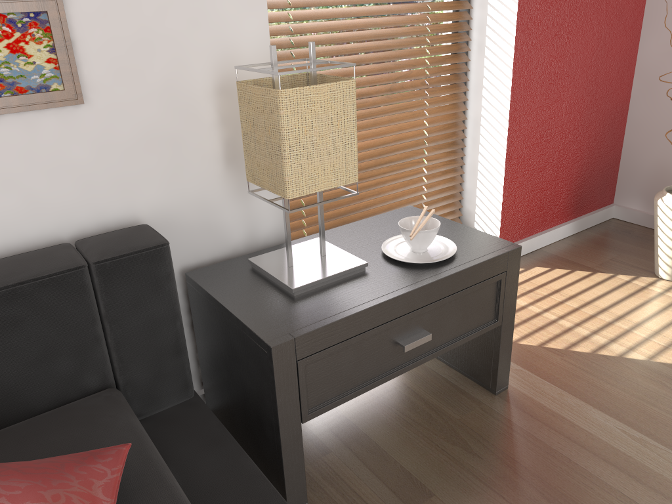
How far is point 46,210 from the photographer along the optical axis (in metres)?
1.17

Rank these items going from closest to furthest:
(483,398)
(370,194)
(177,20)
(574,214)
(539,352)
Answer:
1. (177,20)
2. (483,398)
3. (539,352)
4. (370,194)
5. (574,214)

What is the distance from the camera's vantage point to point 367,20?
1822 mm

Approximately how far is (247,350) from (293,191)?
1.08 feet

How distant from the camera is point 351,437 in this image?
56.4 inches

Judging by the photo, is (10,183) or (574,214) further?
(574,214)

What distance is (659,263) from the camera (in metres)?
2.11

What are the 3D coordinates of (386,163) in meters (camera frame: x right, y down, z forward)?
(0.18, -0.31, 2.03)

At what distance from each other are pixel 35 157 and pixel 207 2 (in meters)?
0.47

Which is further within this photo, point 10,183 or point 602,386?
point 602,386

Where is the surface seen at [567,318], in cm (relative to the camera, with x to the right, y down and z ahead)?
(76, 22, 190)

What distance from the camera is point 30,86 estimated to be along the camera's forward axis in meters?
1.09

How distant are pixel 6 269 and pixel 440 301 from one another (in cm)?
86

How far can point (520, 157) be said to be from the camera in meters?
2.18

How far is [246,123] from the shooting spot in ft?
3.93

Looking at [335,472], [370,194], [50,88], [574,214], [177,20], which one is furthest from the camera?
[574,214]

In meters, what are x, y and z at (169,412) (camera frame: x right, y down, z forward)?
(-0.36, 0.35, 1.26)

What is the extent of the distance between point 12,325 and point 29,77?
0.46m

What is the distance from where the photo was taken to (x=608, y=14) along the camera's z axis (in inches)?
87.5

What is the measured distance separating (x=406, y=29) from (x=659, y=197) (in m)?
1.05

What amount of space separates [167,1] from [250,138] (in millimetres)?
322

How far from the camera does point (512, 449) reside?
54.0 inches
